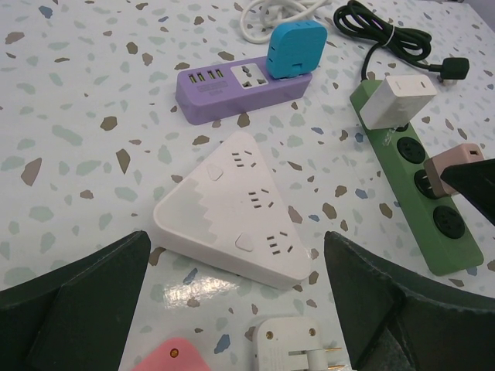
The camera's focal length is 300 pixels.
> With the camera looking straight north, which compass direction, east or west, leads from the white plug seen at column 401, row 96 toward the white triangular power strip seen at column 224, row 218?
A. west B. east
A. west
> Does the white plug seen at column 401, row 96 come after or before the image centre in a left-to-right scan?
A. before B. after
B. after
